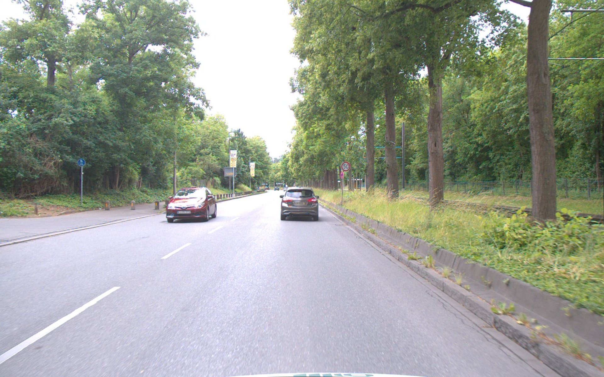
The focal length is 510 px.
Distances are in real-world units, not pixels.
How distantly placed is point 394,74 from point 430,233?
12.5 metres

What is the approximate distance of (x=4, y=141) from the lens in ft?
84.2

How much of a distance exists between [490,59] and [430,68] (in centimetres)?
436

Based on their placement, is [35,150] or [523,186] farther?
[523,186]

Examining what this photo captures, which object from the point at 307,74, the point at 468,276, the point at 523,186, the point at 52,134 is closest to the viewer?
the point at 468,276

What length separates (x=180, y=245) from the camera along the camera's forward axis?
13.1 metres

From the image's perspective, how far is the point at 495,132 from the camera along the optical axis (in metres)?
44.9

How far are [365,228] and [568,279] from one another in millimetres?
11320

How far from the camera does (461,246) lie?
9.93 m

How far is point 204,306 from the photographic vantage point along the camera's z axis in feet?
21.5

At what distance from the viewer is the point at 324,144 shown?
156 feet

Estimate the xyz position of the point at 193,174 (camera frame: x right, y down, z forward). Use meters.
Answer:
(-16.04, -1.45, 71.63)

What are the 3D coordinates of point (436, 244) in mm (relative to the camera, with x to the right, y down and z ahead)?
(2596, 1138, 10192)

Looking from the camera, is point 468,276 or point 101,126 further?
point 101,126

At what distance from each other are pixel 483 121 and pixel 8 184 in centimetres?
3667

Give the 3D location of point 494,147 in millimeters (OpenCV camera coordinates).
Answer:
(17779, -3440, 48108)

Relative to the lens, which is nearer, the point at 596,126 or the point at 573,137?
the point at 596,126

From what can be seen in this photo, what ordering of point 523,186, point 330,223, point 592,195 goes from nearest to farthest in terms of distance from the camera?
point 330,223 → point 592,195 → point 523,186

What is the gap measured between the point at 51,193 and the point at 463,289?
1087 inches

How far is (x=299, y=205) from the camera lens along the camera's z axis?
22.7 m

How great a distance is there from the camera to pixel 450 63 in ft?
48.8

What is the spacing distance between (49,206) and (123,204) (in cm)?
826

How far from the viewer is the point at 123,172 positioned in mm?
39563
